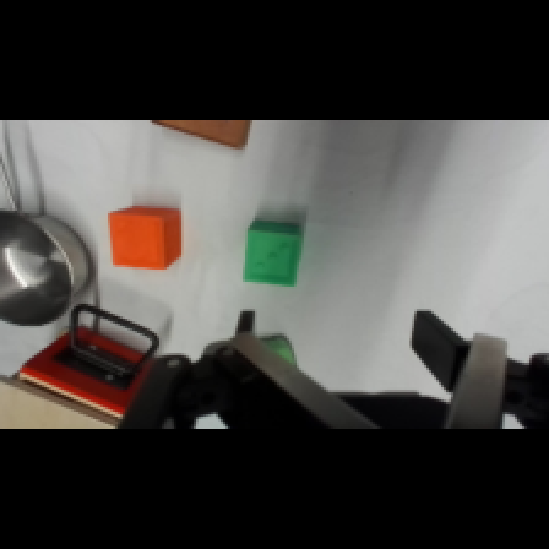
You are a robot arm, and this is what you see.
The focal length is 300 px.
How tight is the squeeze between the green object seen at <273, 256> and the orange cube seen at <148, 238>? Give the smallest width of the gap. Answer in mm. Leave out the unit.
80
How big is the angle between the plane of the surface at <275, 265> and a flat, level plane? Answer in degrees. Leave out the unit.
2
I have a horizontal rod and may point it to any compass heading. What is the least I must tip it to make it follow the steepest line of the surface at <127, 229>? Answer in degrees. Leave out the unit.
2
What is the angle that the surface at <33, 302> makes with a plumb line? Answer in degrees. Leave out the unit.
41
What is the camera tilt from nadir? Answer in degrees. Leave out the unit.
18
